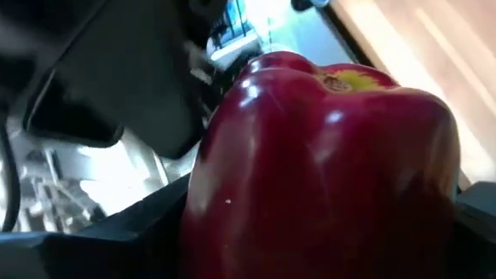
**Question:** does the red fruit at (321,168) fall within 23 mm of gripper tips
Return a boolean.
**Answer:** False

